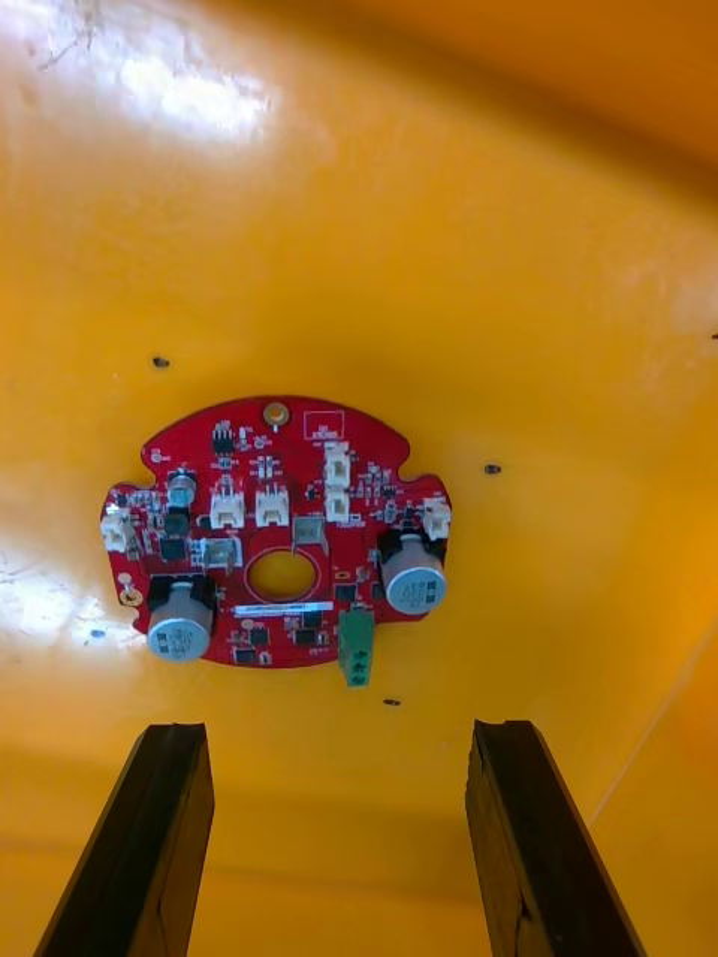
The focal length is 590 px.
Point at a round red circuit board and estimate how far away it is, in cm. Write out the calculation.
Pixel: (286, 531)
Edge pixels: (102, 510), (445, 557)
Apparent size = √((445 - 102)² + (557 - 510)²) = 346 px
True size ≈ 8.8 cm
Distance from the camera = focal length · true size / apparent size = 590 · 8.8 / 346 = 15.0 cm
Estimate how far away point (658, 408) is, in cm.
16.5
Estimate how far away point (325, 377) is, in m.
0.15
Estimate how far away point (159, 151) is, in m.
0.13
